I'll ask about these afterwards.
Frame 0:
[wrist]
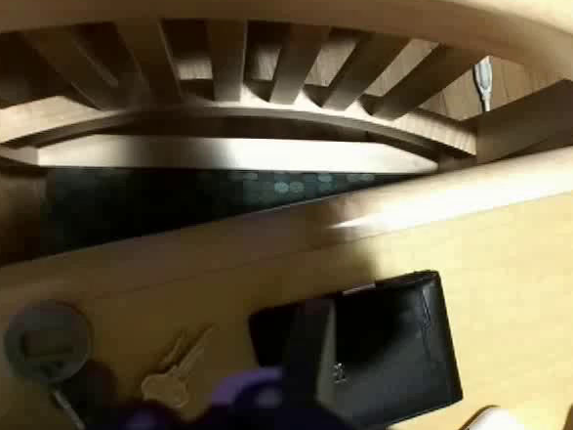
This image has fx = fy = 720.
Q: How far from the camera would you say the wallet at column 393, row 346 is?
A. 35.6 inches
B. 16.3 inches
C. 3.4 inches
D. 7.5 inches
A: B
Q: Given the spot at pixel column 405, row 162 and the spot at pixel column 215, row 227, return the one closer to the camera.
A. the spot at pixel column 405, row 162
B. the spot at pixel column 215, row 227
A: B
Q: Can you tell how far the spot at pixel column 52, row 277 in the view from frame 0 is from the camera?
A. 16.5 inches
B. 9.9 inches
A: A
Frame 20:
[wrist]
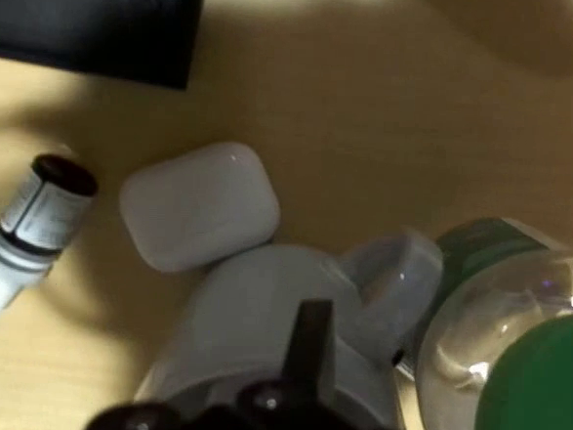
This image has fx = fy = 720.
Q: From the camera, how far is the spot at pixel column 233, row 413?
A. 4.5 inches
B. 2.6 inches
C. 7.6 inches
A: A
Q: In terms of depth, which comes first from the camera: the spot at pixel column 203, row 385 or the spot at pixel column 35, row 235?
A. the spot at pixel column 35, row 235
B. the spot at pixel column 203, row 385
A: B
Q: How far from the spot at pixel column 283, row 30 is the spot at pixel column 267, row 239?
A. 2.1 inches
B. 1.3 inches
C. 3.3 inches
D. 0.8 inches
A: C
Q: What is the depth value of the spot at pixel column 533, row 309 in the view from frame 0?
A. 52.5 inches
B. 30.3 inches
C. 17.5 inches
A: C
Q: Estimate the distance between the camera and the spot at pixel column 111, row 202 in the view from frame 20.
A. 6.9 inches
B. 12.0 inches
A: B
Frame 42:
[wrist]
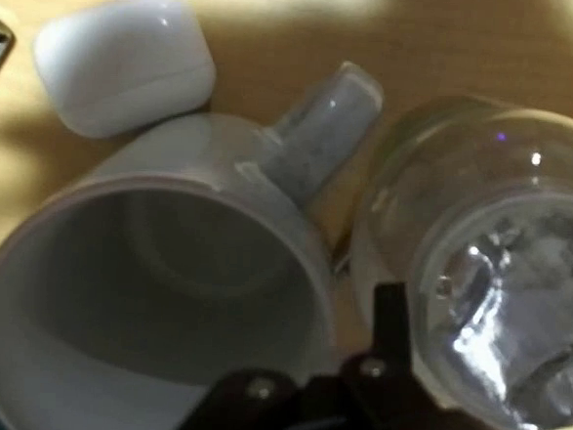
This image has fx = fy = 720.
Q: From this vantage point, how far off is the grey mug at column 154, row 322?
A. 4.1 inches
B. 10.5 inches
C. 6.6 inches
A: B
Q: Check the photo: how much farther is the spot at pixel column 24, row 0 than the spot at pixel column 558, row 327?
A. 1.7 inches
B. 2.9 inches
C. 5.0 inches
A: C
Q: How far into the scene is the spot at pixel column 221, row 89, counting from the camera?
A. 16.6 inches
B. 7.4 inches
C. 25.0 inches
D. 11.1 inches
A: D
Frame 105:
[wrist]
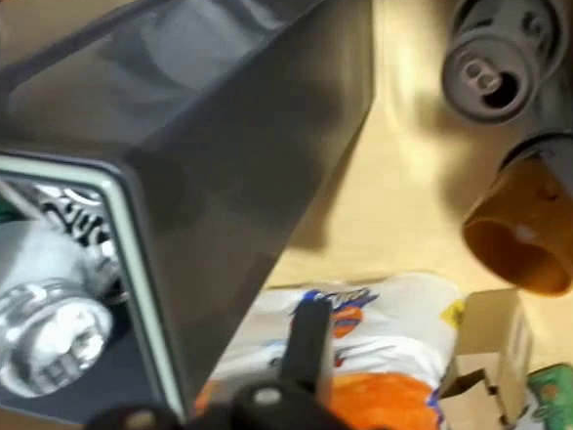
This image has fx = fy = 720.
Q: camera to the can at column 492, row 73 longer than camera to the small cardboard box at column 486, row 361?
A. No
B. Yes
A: A
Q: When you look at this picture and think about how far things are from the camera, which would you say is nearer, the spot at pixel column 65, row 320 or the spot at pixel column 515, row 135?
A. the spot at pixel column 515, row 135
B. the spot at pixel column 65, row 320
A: B
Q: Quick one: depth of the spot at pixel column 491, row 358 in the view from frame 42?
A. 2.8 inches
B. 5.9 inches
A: B
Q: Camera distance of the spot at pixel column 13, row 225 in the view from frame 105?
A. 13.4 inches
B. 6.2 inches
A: A
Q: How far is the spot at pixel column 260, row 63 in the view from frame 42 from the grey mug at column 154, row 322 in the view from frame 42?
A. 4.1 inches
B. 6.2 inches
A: A
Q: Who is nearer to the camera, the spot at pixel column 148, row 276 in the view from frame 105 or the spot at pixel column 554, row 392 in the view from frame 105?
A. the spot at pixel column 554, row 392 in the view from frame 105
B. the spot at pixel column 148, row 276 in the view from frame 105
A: B
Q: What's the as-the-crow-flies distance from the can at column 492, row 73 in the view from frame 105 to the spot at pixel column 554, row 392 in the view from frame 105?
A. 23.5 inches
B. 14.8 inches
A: B
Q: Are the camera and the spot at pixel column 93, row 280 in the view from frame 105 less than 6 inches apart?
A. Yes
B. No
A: B
